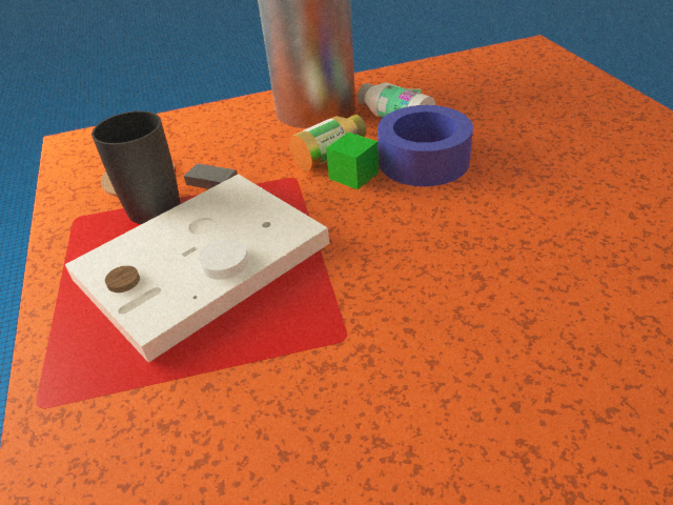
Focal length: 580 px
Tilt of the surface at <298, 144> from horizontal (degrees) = 89
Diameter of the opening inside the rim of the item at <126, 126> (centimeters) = 6.8
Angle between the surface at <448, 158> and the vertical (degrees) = 0
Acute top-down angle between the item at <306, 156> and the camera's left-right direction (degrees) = 39
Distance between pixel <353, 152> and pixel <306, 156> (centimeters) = 6.8
